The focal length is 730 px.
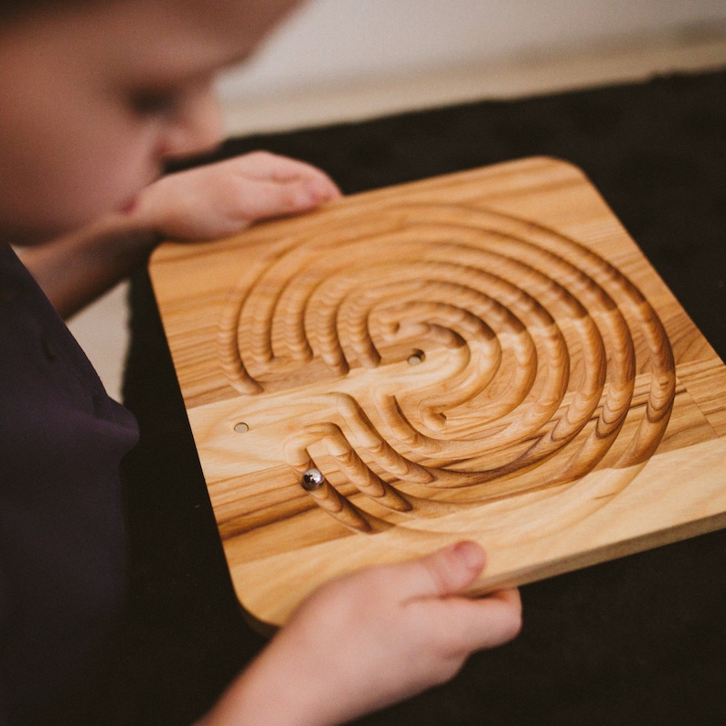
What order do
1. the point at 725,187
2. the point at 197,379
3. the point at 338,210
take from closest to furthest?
1. the point at 197,379
2. the point at 338,210
3. the point at 725,187

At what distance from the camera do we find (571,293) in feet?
1.59

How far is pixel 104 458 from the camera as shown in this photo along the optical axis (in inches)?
16.7

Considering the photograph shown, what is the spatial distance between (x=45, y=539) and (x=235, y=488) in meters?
0.10

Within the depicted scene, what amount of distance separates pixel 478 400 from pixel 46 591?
0.26m

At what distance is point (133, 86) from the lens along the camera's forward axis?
269mm

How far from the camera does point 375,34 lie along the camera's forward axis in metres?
1.07

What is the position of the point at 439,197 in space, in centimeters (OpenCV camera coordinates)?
(6, -12, 55)

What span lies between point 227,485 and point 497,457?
15 centimetres

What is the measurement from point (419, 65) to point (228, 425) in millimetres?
868

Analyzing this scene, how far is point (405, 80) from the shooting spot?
3.70ft

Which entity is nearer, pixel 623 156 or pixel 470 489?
pixel 470 489

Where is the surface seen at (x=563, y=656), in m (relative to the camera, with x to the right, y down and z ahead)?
(0.12, 0.17, 0.43)

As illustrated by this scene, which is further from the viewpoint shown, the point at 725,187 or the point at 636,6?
the point at 636,6

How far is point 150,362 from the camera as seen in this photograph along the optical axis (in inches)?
24.6

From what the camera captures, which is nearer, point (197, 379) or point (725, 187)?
point (197, 379)

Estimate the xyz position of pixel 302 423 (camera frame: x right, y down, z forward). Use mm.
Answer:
(-35, 35, 427)

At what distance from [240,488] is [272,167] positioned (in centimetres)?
28

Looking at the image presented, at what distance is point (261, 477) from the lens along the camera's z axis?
0.41 metres

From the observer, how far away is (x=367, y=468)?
408mm

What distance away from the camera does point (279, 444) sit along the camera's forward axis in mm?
419

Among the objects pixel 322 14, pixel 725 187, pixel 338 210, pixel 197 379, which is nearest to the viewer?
pixel 197 379

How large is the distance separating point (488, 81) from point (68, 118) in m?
0.97
